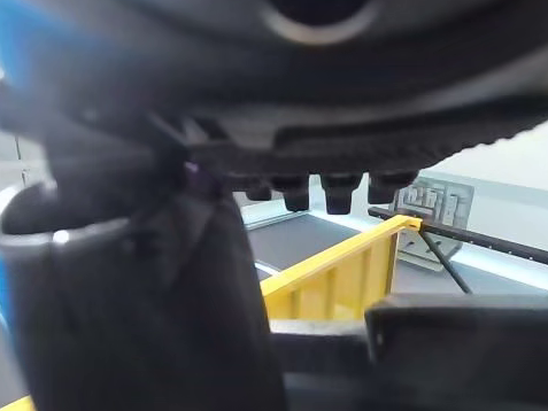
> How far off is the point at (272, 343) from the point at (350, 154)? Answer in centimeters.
4.2 cm
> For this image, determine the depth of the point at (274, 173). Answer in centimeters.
7.0 cm
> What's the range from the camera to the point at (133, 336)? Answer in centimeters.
5.6 cm
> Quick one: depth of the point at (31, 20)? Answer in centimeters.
5.2 cm
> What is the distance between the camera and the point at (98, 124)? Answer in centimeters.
6.0 cm
